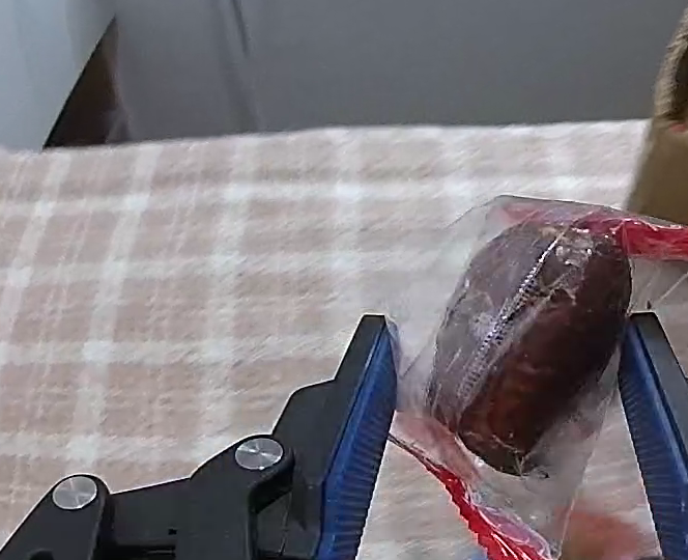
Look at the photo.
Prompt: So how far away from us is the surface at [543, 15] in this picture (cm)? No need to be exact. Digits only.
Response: 64

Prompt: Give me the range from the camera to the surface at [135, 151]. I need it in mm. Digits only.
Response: 297

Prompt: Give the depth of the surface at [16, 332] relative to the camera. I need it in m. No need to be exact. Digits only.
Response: 0.24

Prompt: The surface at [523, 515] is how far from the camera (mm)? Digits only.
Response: 102

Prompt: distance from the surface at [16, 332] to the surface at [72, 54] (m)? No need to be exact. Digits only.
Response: 0.42

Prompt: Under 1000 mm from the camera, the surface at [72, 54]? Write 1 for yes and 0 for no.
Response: 1

